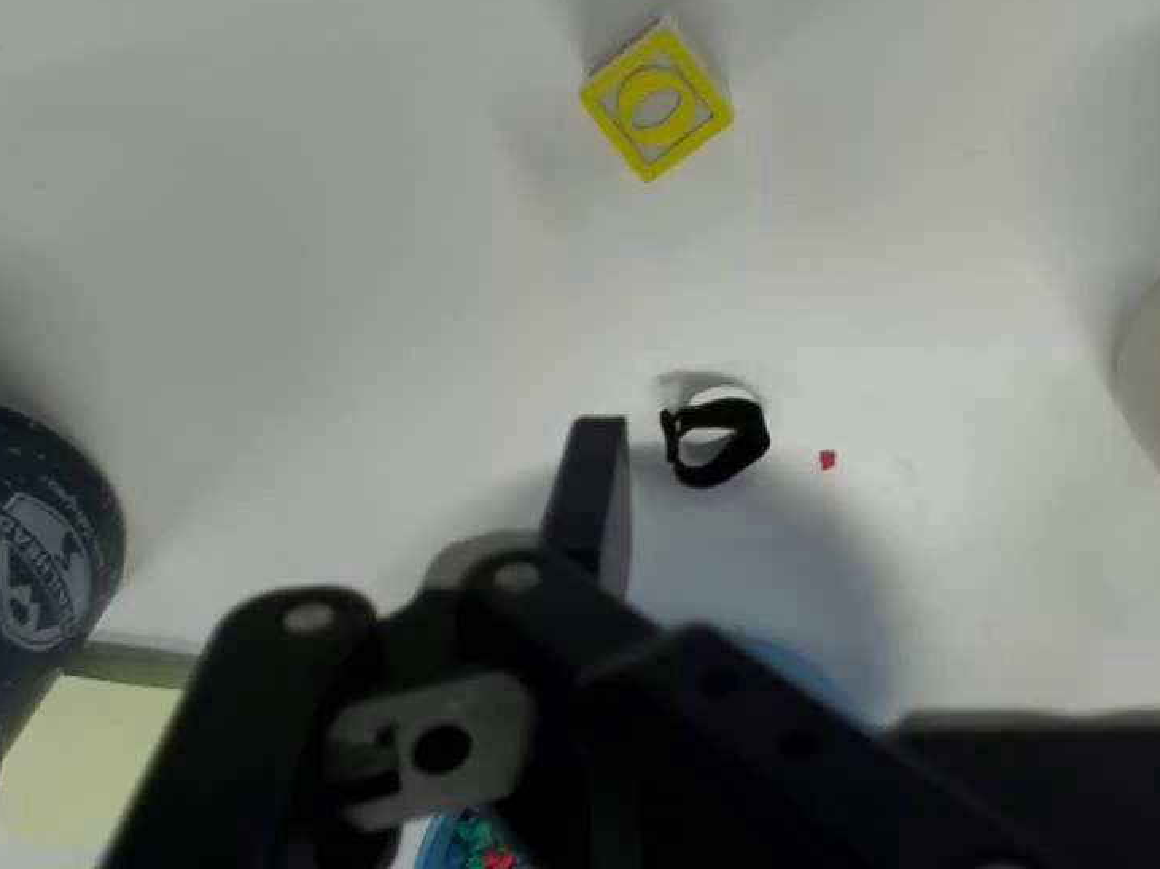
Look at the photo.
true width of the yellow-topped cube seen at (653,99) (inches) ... 1.2
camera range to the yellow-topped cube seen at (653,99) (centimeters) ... 30.2
